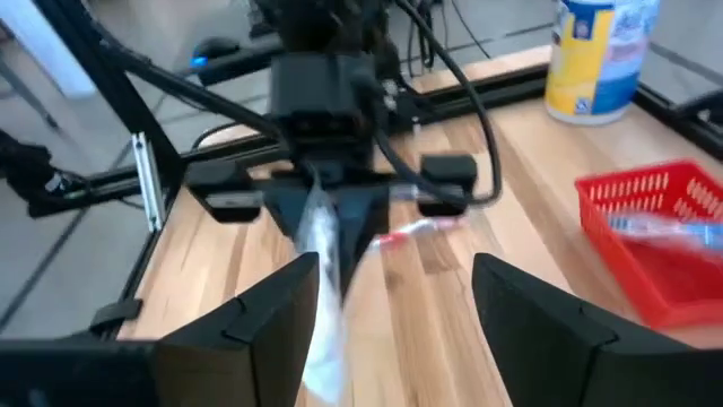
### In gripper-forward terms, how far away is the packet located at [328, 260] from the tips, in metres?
About 0.076m.

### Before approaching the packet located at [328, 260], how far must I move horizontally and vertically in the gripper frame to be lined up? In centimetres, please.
Left 2.8cm, down 4.0cm.

